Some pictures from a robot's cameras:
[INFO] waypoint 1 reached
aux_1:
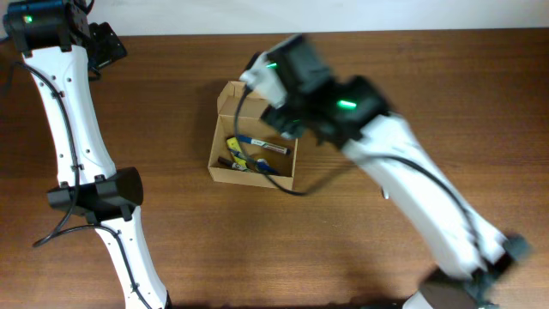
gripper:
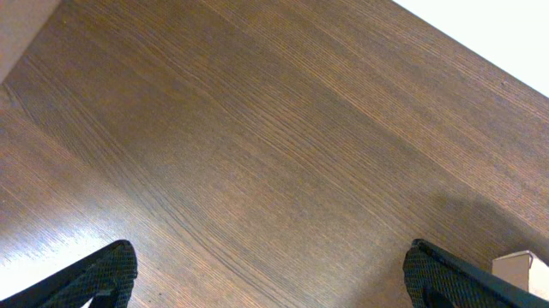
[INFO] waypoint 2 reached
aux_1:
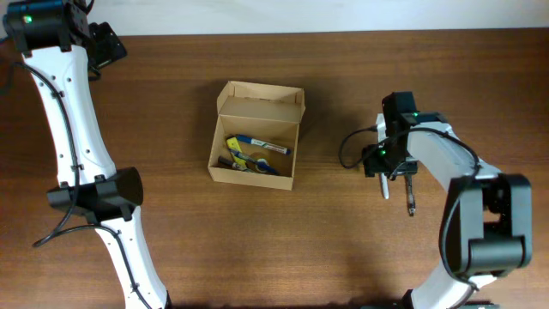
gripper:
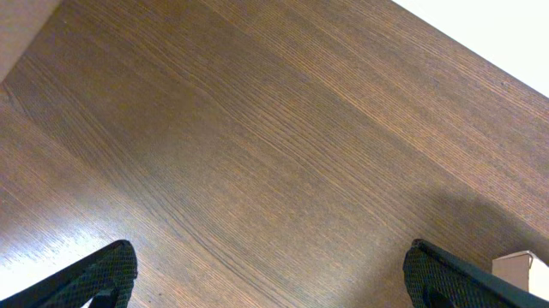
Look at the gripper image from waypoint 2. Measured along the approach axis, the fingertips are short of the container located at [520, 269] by 16 centimeters.
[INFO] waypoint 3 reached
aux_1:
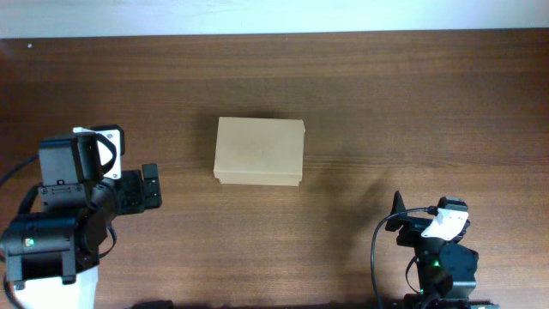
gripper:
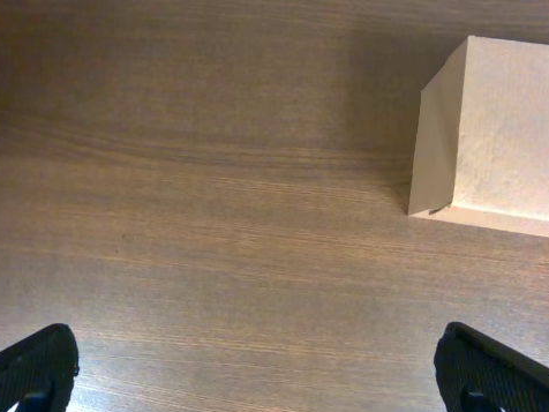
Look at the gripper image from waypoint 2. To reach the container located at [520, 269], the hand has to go right.
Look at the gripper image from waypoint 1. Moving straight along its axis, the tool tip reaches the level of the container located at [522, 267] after 16 centimeters.
